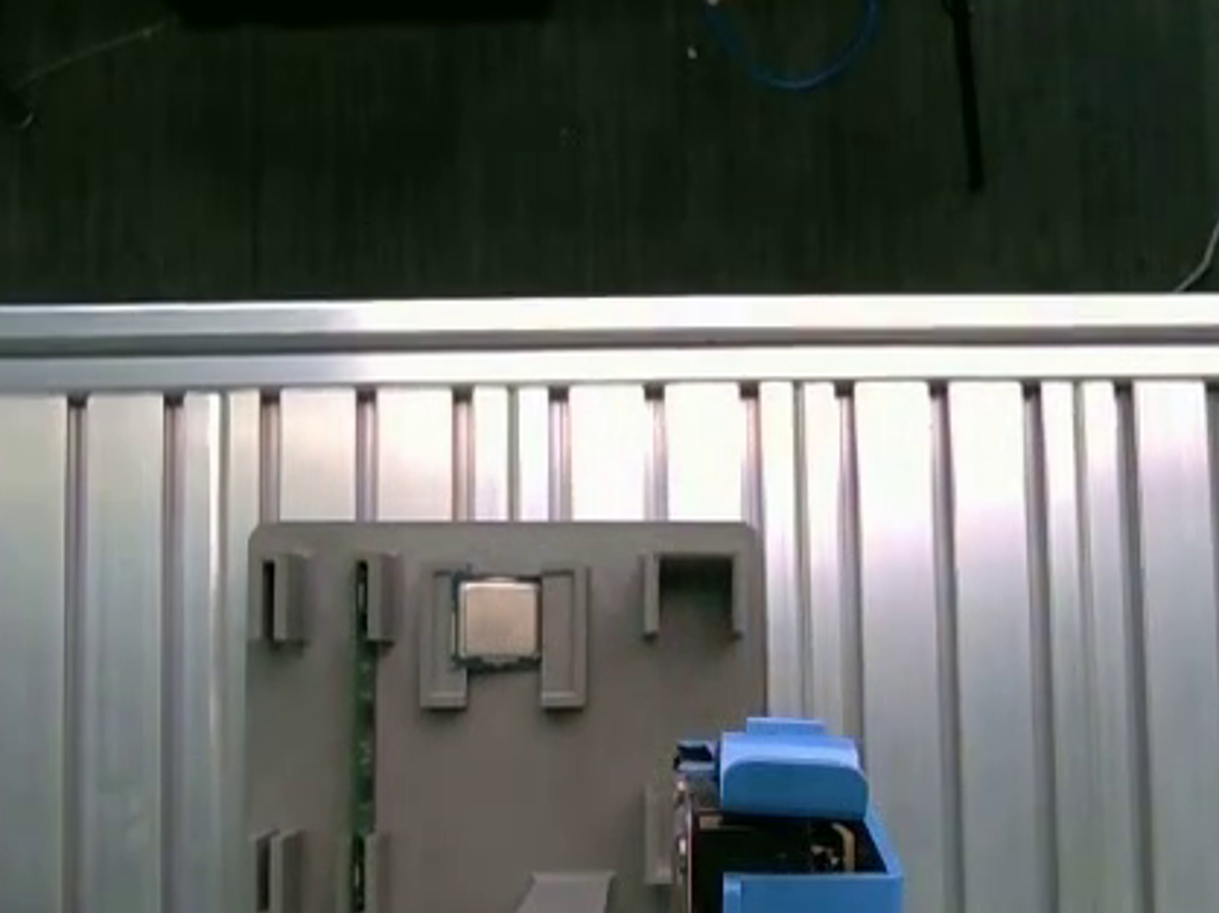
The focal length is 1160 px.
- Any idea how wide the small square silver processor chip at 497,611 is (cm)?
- About 3.2 centimeters.
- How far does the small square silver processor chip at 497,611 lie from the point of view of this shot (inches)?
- About 17.8 inches.
